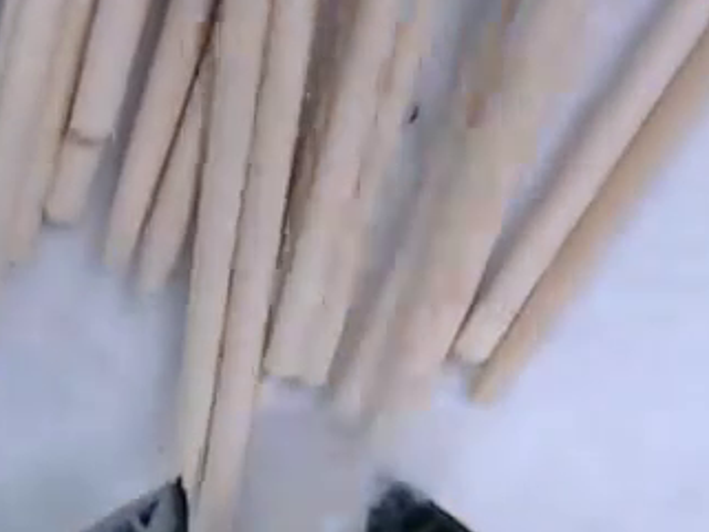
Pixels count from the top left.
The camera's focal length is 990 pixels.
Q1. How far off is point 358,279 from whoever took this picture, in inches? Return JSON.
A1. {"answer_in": 5.5}

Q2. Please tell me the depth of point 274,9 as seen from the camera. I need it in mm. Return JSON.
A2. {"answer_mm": 125}

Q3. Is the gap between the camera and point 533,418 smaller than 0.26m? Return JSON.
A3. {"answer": true}

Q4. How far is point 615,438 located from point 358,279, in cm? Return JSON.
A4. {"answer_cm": 4.3}

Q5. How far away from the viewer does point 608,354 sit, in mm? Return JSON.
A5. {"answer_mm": 141}

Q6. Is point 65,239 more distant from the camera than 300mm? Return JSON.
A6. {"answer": false}

